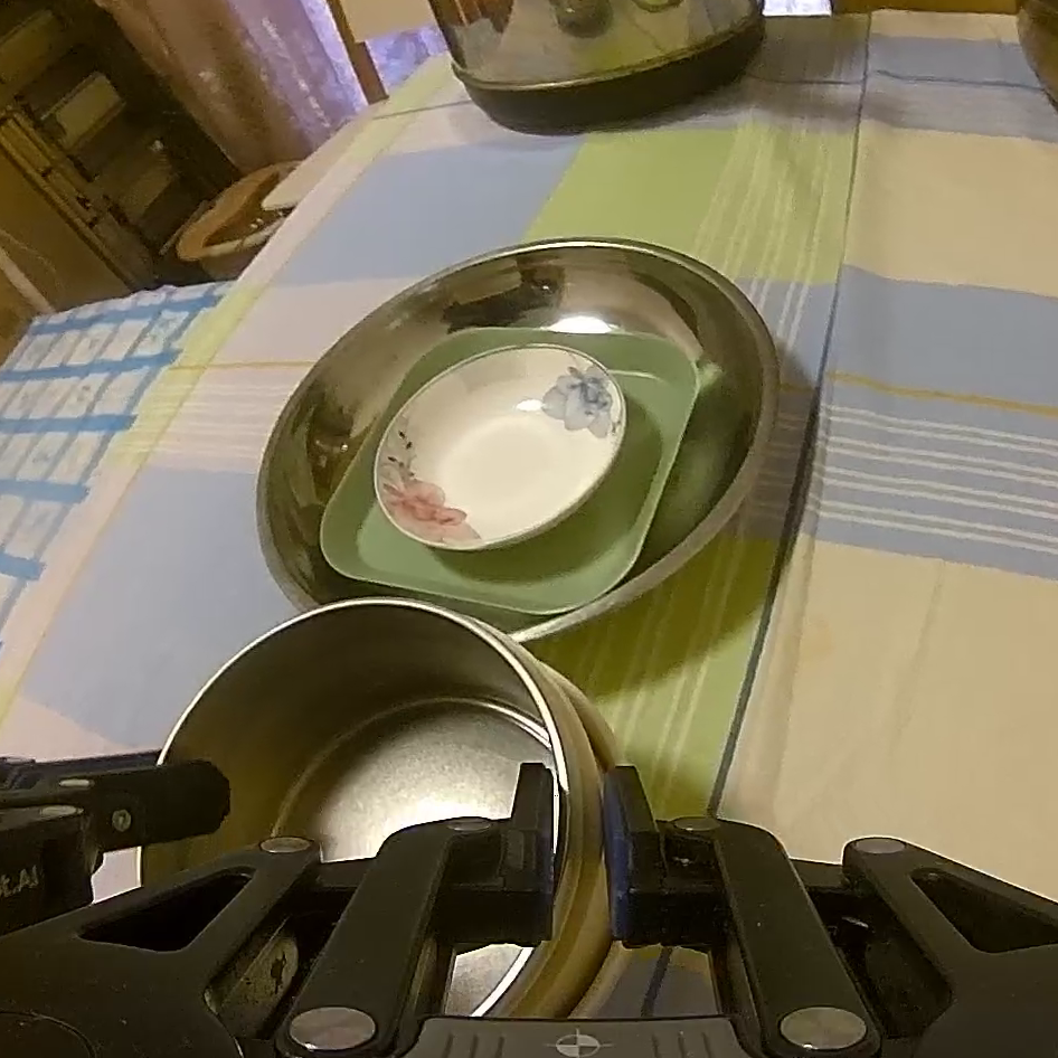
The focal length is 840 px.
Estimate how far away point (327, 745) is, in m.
0.230
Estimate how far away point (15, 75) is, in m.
1.425
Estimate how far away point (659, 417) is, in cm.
32.1
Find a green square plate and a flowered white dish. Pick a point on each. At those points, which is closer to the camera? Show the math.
Green square plate: pixel (563, 567), depth: about 30.3 cm
Flowered white dish: pixel (500, 446), depth: about 34.4 cm
Compare the depths: 30.3 < 34.4
Closer: green square plate
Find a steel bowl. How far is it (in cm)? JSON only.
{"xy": [593, 285], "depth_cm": 35.5}
